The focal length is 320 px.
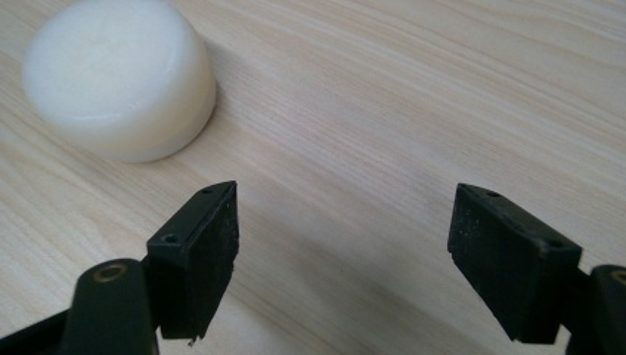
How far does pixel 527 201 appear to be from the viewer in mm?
132

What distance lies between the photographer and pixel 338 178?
0.450 feet

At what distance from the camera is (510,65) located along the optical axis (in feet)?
0.503

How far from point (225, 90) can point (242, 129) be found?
23 mm

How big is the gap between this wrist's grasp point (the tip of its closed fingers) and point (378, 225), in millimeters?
29

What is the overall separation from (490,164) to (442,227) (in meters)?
0.036

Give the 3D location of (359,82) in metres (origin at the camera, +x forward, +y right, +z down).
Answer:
(0.152, 0.022, -0.045)

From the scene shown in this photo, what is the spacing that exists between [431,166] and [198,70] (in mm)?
103

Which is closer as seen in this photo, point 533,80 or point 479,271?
point 479,271

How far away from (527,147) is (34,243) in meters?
0.212

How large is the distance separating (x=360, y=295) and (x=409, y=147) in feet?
0.215

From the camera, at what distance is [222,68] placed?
0.514 ft

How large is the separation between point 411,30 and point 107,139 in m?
0.145

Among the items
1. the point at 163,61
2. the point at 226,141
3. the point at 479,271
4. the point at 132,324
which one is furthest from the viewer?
the point at 226,141

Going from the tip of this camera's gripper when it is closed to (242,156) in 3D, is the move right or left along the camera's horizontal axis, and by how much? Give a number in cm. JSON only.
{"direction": "left", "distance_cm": 3.9}

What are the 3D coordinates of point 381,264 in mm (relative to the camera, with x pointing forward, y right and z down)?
(125, 27, 34)

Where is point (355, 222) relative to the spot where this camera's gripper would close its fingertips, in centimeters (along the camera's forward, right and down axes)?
(1.8, 0.8, 1.2)

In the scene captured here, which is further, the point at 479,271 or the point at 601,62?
the point at 601,62

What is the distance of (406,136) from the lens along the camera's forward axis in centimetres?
14.3

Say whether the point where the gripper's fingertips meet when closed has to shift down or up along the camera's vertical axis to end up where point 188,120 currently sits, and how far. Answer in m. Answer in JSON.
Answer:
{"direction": "up", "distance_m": 0.029}

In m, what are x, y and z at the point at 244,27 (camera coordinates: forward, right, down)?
(0.165, -0.035, -0.077)

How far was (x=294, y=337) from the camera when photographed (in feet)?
0.387

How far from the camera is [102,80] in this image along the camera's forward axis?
11.3 cm

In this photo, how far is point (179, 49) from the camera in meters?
0.119

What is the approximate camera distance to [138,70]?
115 millimetres

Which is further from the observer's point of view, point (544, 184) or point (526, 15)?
point (526, 15)

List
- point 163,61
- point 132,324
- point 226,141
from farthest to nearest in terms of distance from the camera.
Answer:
point 226,141, point 163,61, point 132,324
